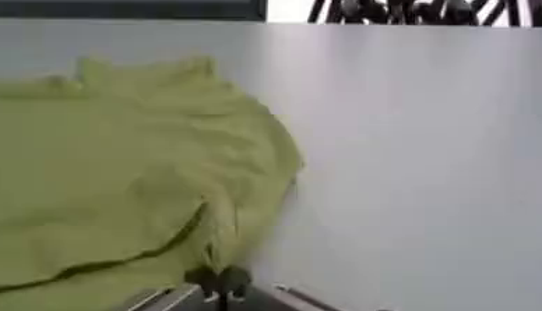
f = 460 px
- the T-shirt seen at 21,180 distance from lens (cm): 32.1
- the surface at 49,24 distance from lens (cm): 63.1
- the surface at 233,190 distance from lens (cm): 32.4
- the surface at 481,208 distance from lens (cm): 33.6
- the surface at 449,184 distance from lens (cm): 35.7
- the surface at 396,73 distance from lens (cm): 52.8
